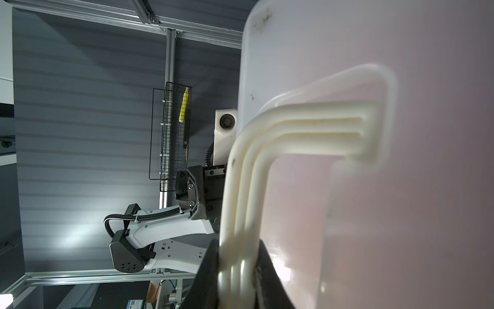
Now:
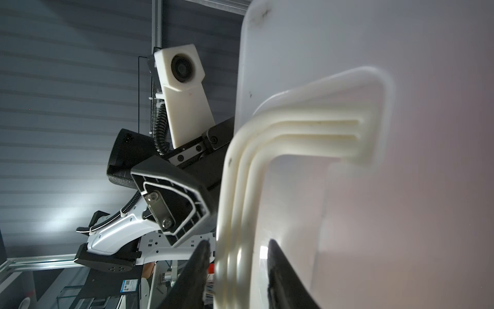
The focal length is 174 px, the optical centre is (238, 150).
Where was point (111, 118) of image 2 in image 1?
[126, 142]
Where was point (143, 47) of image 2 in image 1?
[157, 80]
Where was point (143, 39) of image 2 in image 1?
[158, 74]
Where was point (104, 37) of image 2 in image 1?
[125, 73]
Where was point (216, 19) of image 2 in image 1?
[221, 55]
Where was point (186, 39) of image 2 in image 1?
[195, 72]
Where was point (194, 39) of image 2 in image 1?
[203, 72]
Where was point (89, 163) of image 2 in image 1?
[105, 183]
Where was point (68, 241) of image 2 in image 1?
[81, 257]
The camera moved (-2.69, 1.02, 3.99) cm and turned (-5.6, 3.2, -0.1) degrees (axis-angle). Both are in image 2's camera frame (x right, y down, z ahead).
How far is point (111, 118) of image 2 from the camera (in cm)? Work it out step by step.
Match in image 1: (126, 142)
Lens distortion: small
Without the rotation = (126, 142) rotated by (5.6, -3.2, 0.1) degrees = (111, 124)
Disparity in y = 124 - 118 = 6 px, too small to triangulate
Depth ≈ 66.2 cm
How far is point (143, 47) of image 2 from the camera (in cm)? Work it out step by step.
Match in image 1: (157, 80)
Lens distortion: small, but non-square pixels can throw off triangulation
Depth ≈ 64.2 cm
